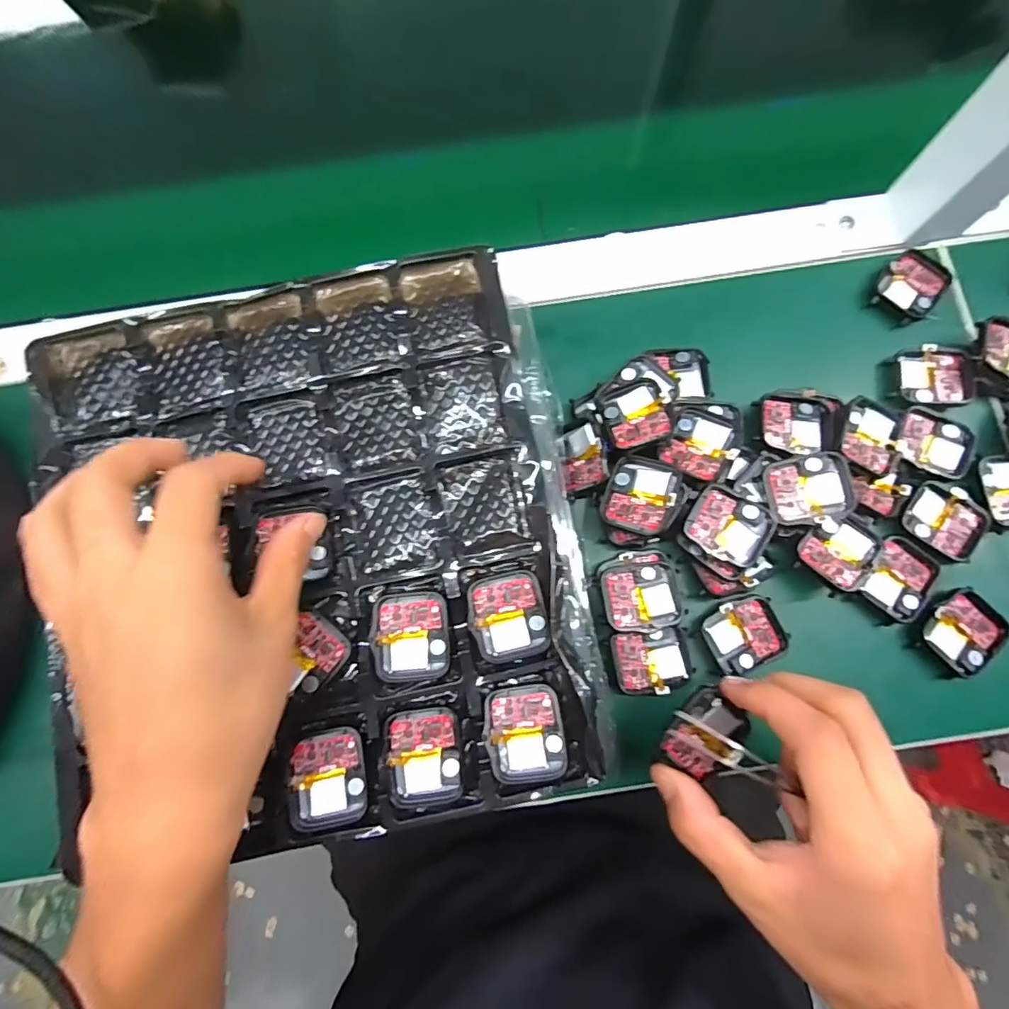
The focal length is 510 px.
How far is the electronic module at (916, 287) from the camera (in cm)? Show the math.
Opposite edges: (937, 260), (894, 317)
Real size ≈ 4.5 cm
Size in pixels = √((937 − 894)² + (317 − 260)²) = 71 px
Depth = focal length × real size / size in pixels = 510 × 4.5 / 71 = 32.3 cm
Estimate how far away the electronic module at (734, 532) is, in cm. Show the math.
Opposite edges: (690, 510), (767, 544)
Real size ≈ 4.7 cm
Size in pixels = √((767 − 690)² + (544 − 510)²) = 84 px
Depth = focal length × real size / size in pixels = 510 × 4.7 / 84 = 28.5 cm
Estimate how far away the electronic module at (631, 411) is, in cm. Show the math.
Opposite edges: (604, 428), (665, 406)
Real size ≈ 3.8 cm
Size in pixels = √((665 − 604)² + (428 − 406)²) = 65 px
Depth = focal length × real size / size in pixels = 510 × 3.8 / 65 = 29.8 cm
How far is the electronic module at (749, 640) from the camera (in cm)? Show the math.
Opposite edges: (710, 653), (775, 614)
Real size ≈ 4.3 cm
Size in pixels = √((775 − 710)² + (653 − 614)²) = 76 px
Depth = focal length × real size / size in pixels = 510 × 4.3 / 76 = 28.9 cm
